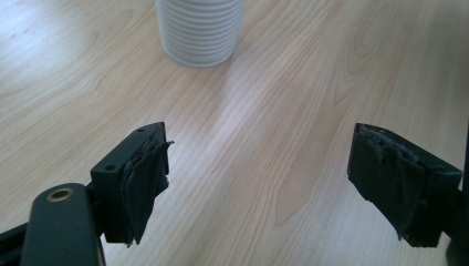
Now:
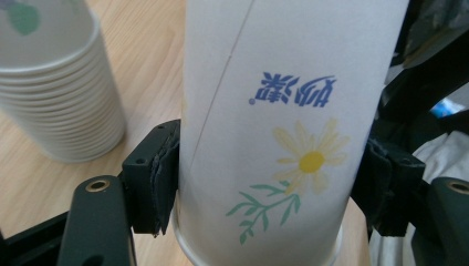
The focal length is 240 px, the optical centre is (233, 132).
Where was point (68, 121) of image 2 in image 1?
[205, 13]
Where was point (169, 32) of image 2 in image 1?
out of view
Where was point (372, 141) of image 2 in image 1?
on the gripper
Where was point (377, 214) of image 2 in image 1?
on the gripper
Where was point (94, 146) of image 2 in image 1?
[209, 53]
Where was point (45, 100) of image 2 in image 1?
out of view
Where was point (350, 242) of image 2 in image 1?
hidden
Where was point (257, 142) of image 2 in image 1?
out of view
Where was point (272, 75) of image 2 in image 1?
out of view
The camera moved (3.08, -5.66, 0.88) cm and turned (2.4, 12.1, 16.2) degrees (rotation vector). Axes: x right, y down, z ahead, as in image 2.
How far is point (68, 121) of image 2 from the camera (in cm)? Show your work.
Match in image 1: (205, 13)
Lens distortion: small
With the camera's turn undone = (205, 13) rotated by (-2.4, -12.1, -16.2) degrees = (120, 38)
Parallax in y = 38 - 121 = -83 px
Pixels from centre = 38 - 132 = -94 px
Depth = (focal length · move down - pixels from centre · move ahead) / parallax = (240 · (-5.66) - (-94) · 0.88) / (-83) = (-1358.4 - (-82.72)) / (-83) = -1275.68 / (-83) = 15.4 cm
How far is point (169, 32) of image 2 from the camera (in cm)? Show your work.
Match in image 1: out of view, so can't triangulate
Depth by eye ≈ 30.9 cm
